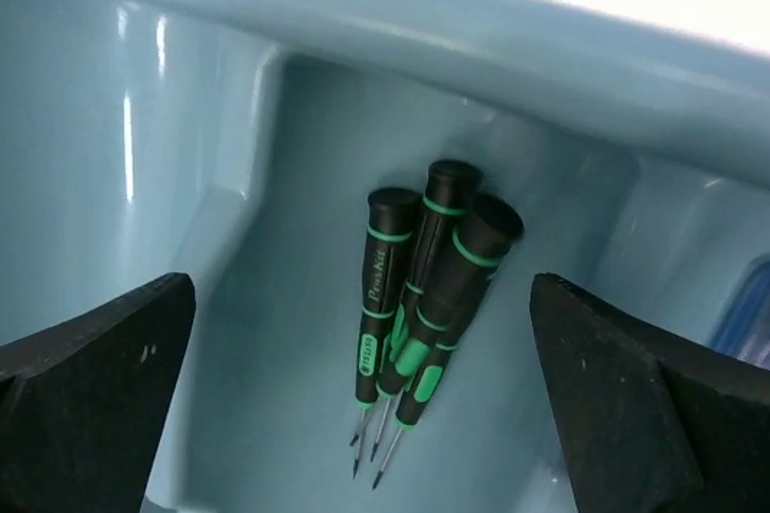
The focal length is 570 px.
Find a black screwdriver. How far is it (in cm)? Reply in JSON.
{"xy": [462, 274], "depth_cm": 19.7}
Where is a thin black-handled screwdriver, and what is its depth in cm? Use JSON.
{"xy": [392, 206], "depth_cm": 19.9}
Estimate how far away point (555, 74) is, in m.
0.104
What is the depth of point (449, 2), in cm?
10.8
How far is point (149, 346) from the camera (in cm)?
12.3
